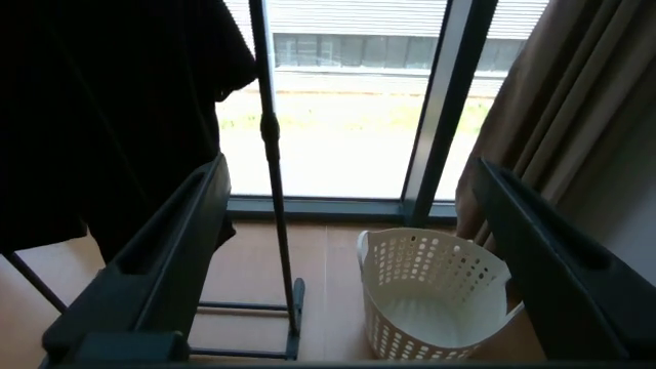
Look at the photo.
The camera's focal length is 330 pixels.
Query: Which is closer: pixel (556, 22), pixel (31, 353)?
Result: That's pixel (556, 22).
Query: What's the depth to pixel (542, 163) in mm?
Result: Pixel (542, 163) sits about 1008 mm away.
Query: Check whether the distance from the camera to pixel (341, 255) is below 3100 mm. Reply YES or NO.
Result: YES
